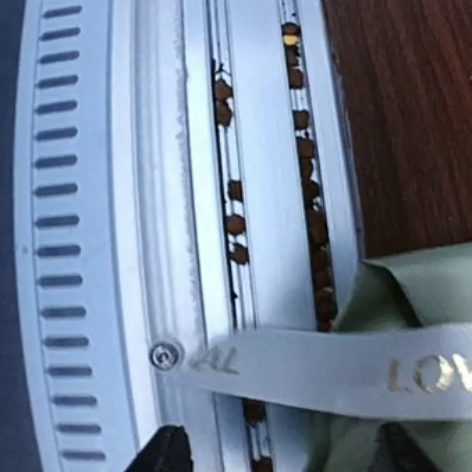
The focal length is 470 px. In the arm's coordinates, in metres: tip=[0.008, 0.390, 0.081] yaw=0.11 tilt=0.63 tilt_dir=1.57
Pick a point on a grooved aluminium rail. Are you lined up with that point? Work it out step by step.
Grooved aluminium rail: pixel (160, 176)
Spot straight below the gripper: (265, 389)
Error right in the picture: about -0.038 m
Error up in the picture: about 0.078 m
Picture right, in the arm's axes = (cos(yaw), sin(yaw)) = (cos(0.11), sin(0.11)) = (0.994, 0.110)
Picture up, in the arm's axes = (-sin(yaw), cos(yaw)) = (-0.110, 0.994)
Move = error right * picture right + error up * picture up = -0.038 * (0.994, 0.110) + 0.078 * (-0.110, 0.994) = (-0.046, 0.073) m
New position = tip + move = (0.008, 0.390) + (-0.046, 0.073) = (-0.038, 0.463) m
Length of the move = sqrt((-0.046)^2 + 0.073^2) = 0.086 m
Lined up (within 0.02 m)? 0.086 >= 0.02, so no
